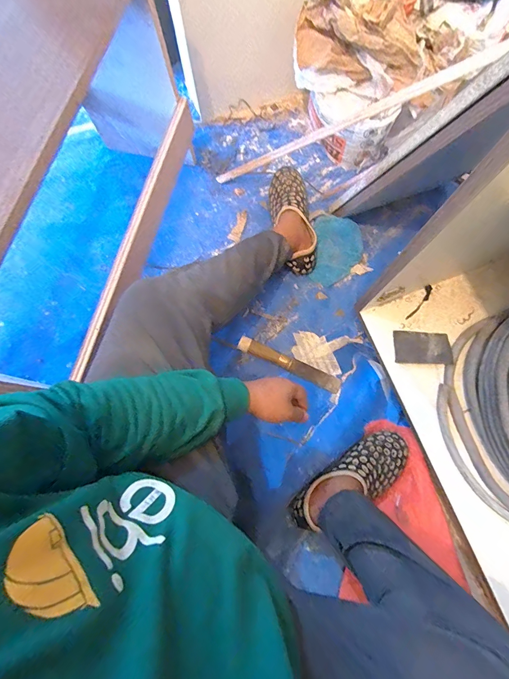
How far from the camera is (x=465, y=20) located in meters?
0.63

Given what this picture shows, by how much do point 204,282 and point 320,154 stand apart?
0.58 m

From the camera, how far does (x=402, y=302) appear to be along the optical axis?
69.7 centimetres

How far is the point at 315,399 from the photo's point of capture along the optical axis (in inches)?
30.39

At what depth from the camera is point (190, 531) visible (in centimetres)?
34.3

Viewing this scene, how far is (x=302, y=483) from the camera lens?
719 mm

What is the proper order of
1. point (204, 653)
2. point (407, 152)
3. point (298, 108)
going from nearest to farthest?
point (204, 653)
point (407, 152)
point (298, 108)

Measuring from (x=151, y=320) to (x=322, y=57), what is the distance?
2.241 feet

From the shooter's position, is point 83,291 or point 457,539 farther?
point 83,291

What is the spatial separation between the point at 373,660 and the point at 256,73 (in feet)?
3.87

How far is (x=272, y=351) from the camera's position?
2.529 ft

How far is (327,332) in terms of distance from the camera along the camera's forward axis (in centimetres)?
80.9

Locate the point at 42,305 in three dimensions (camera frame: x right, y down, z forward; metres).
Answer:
(-0.508, -0.086, 0.842)

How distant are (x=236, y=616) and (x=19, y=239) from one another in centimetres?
94.2

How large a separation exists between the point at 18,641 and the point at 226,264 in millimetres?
532

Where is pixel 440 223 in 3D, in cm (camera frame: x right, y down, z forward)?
(21.3, -13.3, 36.1)

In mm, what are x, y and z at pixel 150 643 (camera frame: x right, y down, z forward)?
(-65, 194, 238)

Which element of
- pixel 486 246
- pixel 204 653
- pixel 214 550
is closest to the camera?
pixel 204 653

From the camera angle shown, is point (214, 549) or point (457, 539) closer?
point (214, 549)

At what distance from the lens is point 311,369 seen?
0.78 metres

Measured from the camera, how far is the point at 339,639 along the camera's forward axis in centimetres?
39.6

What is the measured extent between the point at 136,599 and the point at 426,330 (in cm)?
64.7

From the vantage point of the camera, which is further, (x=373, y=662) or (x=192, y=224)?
(x=192, y=224)
